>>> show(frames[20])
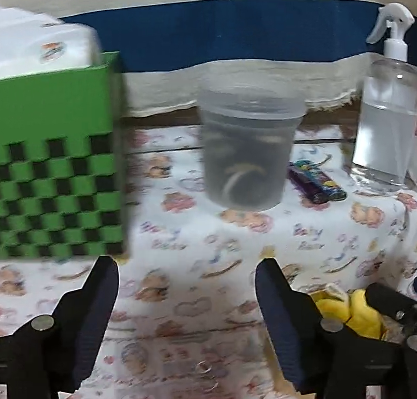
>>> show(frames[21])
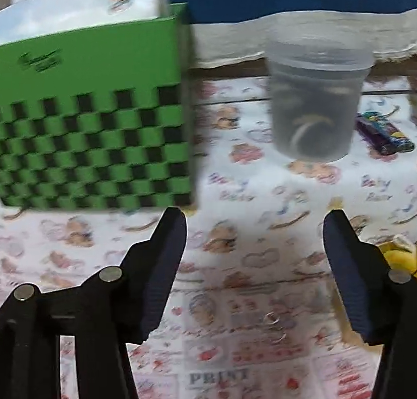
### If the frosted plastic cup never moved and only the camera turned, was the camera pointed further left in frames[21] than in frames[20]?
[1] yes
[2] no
[1] yes

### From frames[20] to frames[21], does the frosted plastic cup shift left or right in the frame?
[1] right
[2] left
[1] right

